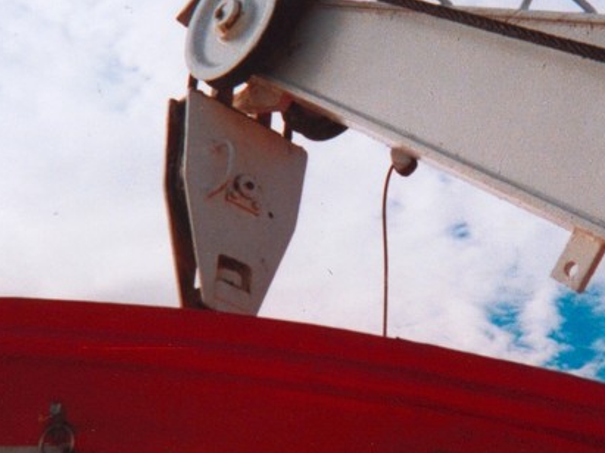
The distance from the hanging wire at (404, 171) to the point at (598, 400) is 0.62 m.
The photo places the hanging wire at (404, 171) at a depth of 2.05 m.
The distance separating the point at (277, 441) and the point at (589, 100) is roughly 0.64 m.
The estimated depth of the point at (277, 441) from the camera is 1.54 m.
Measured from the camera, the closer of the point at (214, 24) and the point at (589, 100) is the point at (589, 100).
